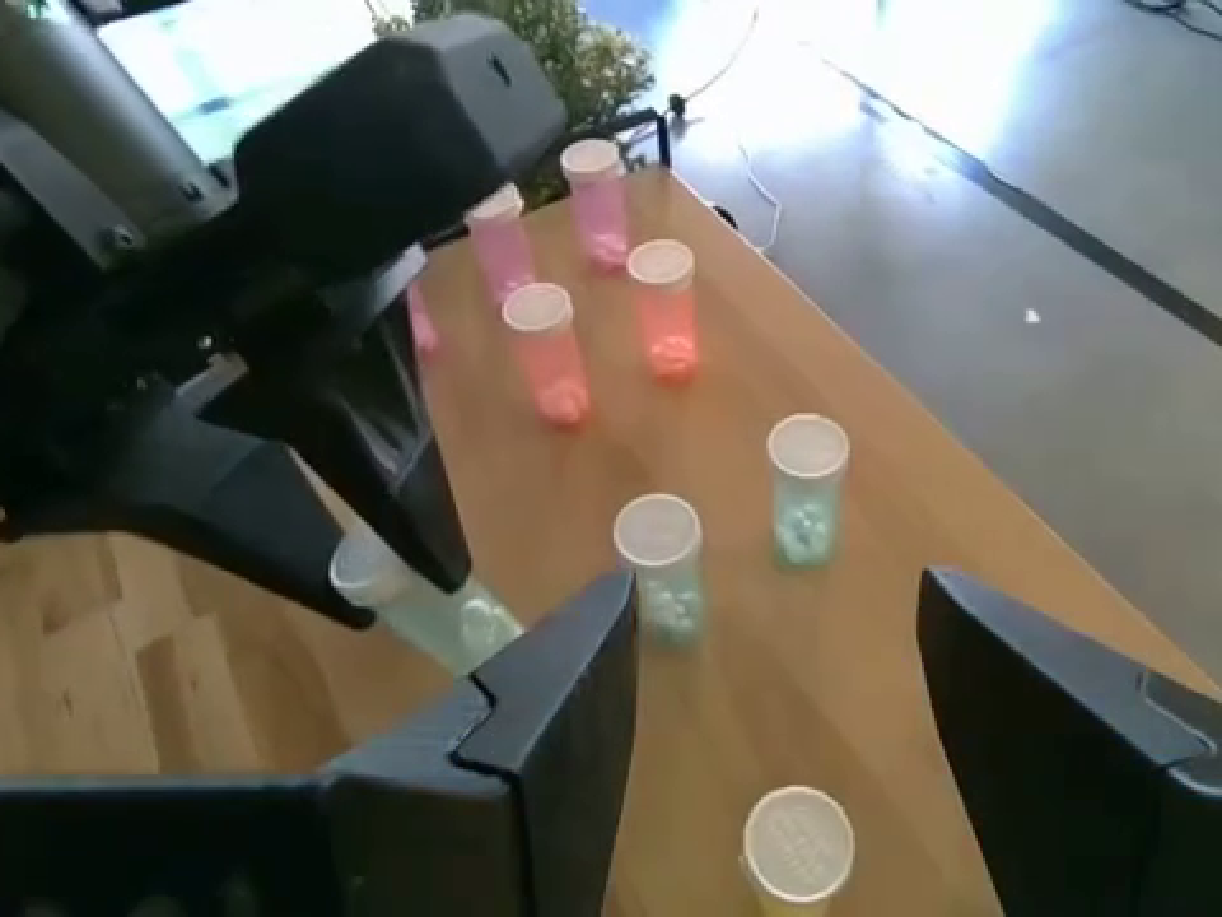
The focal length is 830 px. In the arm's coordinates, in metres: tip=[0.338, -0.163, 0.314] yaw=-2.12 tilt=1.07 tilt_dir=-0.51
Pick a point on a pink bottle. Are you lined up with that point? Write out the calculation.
Pink bottle: pixel (591, 166)
Where the gripper would land if lowered straight down: (788, 850)
Offset right in the image ~ -0.076 m
Offset up in the image ~ 0.290 m
Image right, in the arm's axes = (cos(yaw), sin(yaw)) = (cos(-2.12), sin(-2.12)) = (-0.522, -0.853)
Image up, in the arm's axes = (-sin(yaw), cos(yaw)) = (0.853, -0.522)
Move = offset right * image right + offset up * image up = -0.076 * (-0.522, -0.853) + 0.290 * (0.853, -0.522) = (0.287, -0.087) m
Goal = tip + move = (0.338, -0.163) + (0.287, -0.087) = (0.625, -0.250) m
Length of the move = sqrt(0.287**2 + (-0.087)**2) = 0.300 m
Lined up (within 0.02 m)? 0.300 >= 0.02, so no
